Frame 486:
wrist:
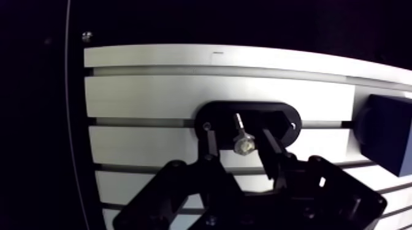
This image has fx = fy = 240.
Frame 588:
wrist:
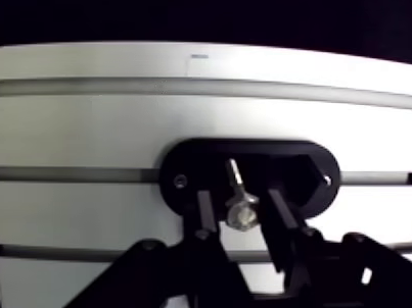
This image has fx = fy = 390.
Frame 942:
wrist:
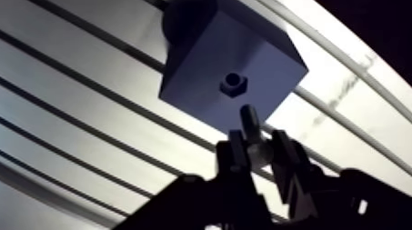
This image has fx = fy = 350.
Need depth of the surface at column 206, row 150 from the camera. Approx. 35.5 centimetres
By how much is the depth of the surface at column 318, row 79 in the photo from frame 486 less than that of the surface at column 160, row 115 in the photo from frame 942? 11.0 centimetres
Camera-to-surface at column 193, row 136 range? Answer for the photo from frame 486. Approx. 22.4 centimetres
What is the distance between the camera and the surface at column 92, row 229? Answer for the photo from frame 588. Approx. 21.8 centimetres
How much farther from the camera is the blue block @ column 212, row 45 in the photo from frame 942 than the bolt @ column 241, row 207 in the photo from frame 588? 4.3 centimetres
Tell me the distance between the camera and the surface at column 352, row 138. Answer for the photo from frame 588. Approx. 22.5 centimetres
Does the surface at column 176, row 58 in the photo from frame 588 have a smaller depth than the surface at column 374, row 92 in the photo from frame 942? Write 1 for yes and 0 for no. 1
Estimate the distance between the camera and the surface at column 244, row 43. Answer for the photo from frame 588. Approx. 21.0 centimetres
